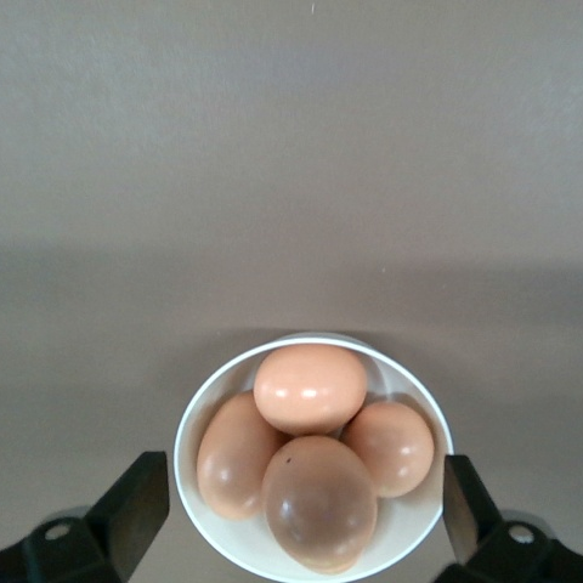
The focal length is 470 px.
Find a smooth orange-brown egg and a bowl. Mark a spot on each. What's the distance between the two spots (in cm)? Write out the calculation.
Smooth orange-brown egg: pixel (390, 436), depth ≈ 19.8 cm
Bowl: pixel (408, 516), depth ≈ 21.1 cm
Offset across the image ≈ 4.2 cm
Depth offset = 21.1 − 19.8 = 1.3 cm
Total distance = √(offset across the image² + depth offset²) = √(4.2² + 1.3²) = 4.4 cm
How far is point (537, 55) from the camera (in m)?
0.21
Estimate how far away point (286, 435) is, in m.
0.21
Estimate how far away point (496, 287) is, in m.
0.23
